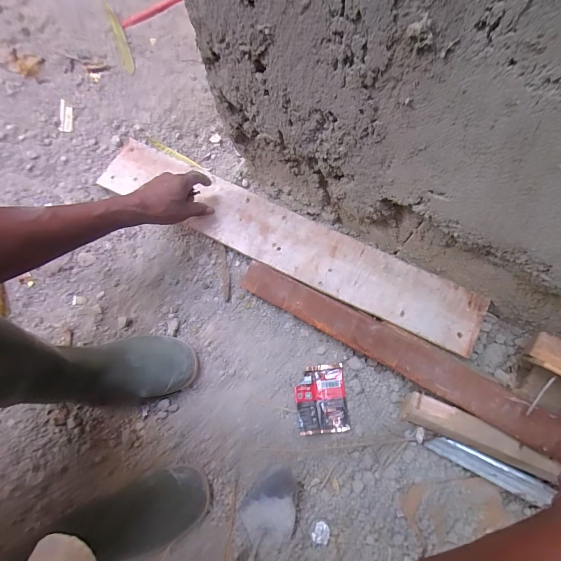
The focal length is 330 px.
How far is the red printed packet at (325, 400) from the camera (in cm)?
56.8
